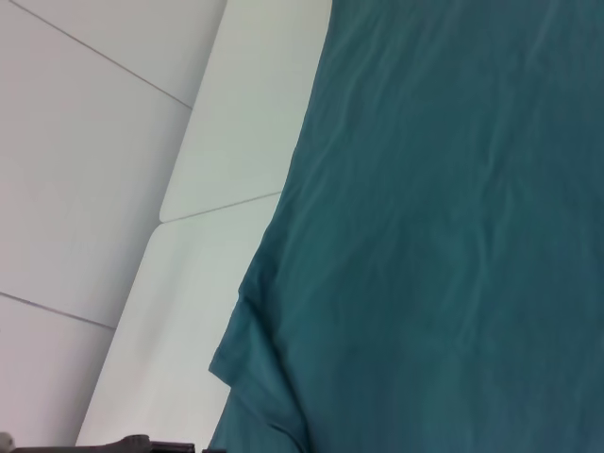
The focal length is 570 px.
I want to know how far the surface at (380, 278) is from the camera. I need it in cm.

45.4 centimetres.

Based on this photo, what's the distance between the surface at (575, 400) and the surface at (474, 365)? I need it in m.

0.066 metres.

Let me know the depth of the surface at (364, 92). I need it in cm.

57.5 centimetres.

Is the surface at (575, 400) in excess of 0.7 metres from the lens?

Nope.

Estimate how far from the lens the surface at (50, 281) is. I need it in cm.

79.0 centimetres.

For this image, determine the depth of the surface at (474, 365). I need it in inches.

14.3 inches.

